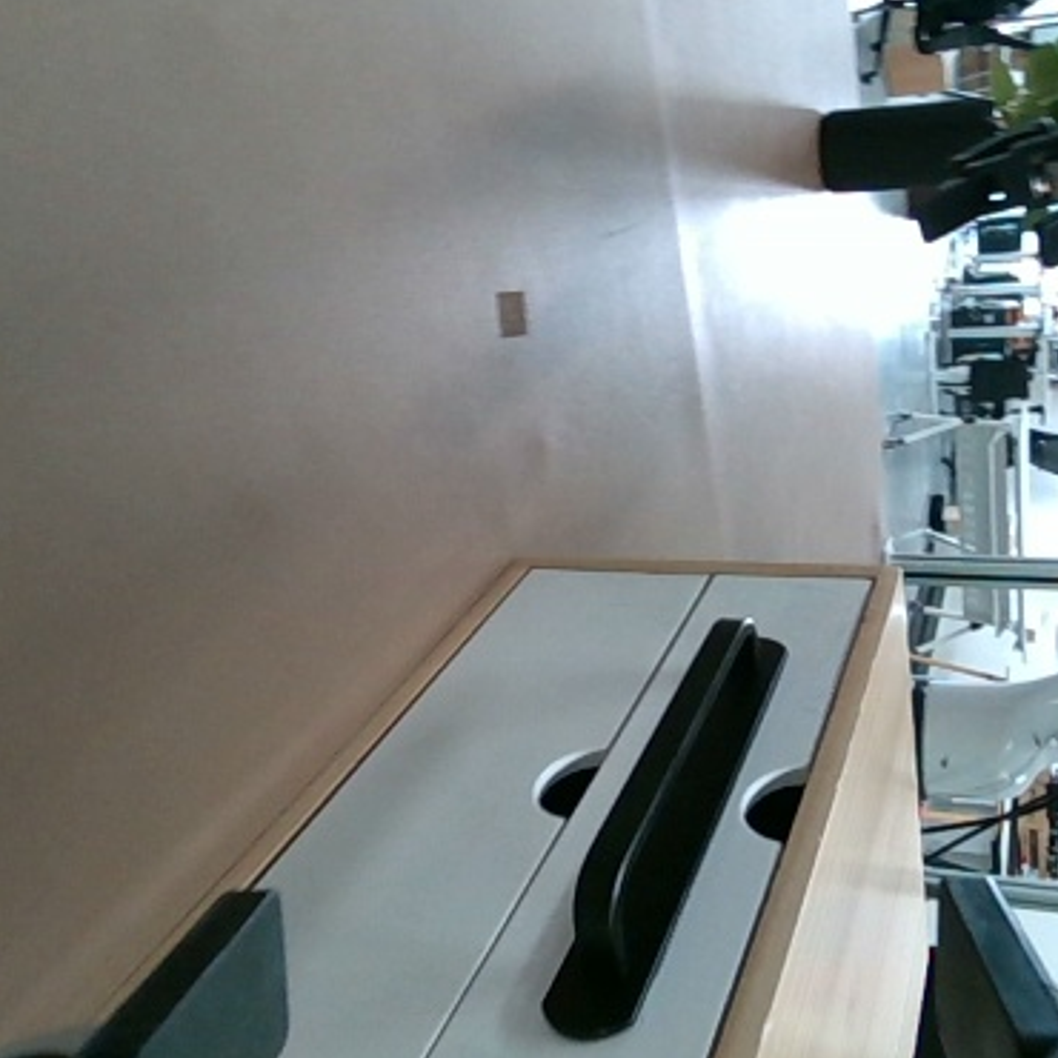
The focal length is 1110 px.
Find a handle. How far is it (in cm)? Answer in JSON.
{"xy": [650, 847], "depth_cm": 36.1}
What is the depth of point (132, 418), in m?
0.36
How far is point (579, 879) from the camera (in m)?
0.34
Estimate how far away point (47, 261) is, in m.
0.33
